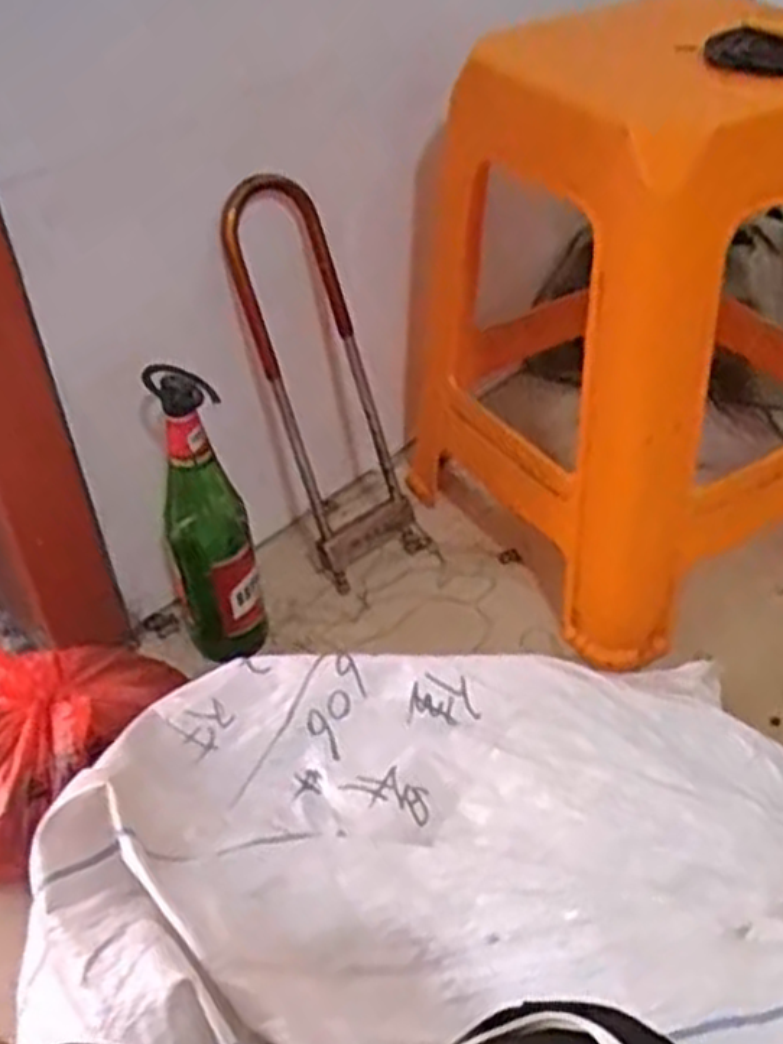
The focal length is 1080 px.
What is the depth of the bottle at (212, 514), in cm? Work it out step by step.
Endpoints: (168, 364), (234, 659)
Physical size ≈ 27.1 cm
Size in pixels = sqrt((234 - 168)^2 + (659 - 364)^2) = 302 px
Distance = focal length * physical size / size in pixels = 1080 * 27.1 / 302 = 96.9 cm
